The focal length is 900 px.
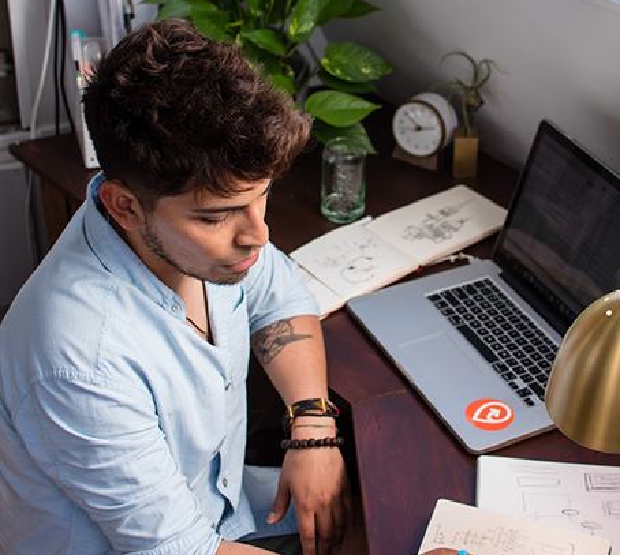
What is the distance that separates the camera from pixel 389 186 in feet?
5.99

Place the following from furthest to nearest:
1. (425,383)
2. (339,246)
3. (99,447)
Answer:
(339,246) → (425,383) → (99,447)

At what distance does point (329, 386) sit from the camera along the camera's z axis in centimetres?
136

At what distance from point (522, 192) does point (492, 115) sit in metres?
0.38

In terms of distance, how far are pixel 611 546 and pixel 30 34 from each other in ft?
5.22

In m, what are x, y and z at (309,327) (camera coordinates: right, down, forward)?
(0.00, 0.08, 1.41)

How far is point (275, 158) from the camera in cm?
107

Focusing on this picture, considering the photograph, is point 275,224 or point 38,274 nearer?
point 38,274

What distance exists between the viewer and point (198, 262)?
113cm

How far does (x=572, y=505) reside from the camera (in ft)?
3.68

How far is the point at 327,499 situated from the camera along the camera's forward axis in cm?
129

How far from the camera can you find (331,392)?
4.47ft

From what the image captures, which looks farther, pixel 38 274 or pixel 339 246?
pixel 339 246

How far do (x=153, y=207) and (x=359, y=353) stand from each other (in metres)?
0.47

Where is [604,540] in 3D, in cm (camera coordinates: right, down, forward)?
(35, 31, 106)

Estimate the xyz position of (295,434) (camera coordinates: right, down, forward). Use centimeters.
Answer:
(-2, 23, 133)

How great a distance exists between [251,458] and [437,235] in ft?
2.43

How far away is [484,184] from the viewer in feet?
5.93

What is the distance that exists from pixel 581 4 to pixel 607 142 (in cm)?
29

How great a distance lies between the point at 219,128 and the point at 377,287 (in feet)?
1.89

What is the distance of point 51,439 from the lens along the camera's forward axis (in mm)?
1063

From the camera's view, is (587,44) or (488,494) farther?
(587,44)

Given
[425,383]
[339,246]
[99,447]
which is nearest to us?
[99,447]
